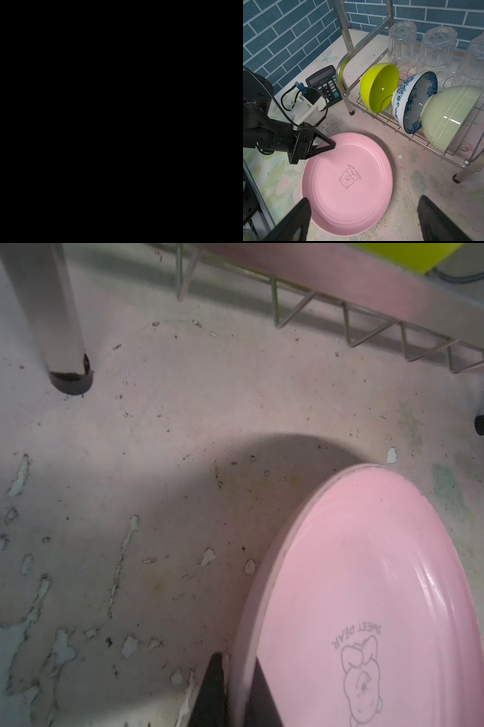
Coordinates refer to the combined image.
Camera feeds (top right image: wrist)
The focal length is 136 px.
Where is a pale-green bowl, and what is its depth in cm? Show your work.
Location: (447, 114)
Endpoints: (427, 100), (464, 122)
Span in the image = sqrt((464 - 427)^2 + (122 - 100)^2) = 43 px
Physical span ≈ 6.6 cm
Distance = focal length * physical span / span in the image = 136 * 6.6 / 43 = 20.9 cm
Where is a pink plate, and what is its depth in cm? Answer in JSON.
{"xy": [347, 179], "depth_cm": 32.2}
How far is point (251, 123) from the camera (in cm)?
19.5
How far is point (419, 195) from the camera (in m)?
0.282
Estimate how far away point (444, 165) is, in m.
0.298
